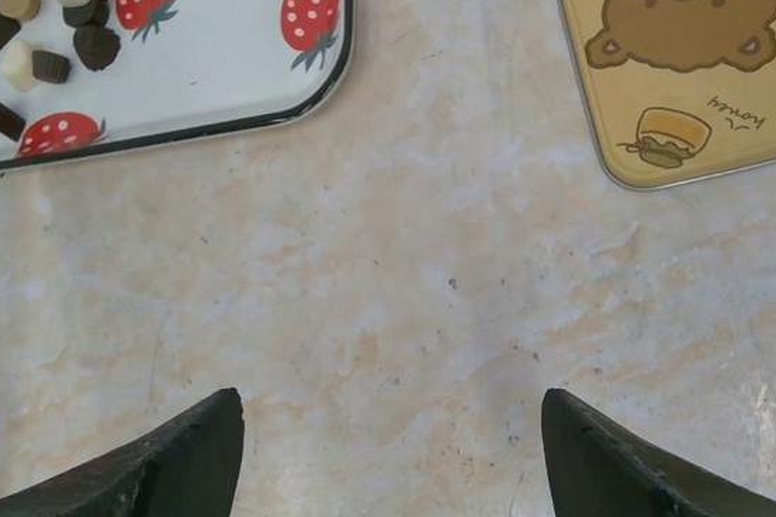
(1) To get to the yellow square bear-printed lid, must the white strawberry-print tray at (x=234, y=53) move right or left in the picture?
Solution: Right.
(2) Moving the gripper 0.09m ahead, are its fingertips carried past the yellow square bear-printed lid? Write 1 for yes and 0 for no.
Solution: 0
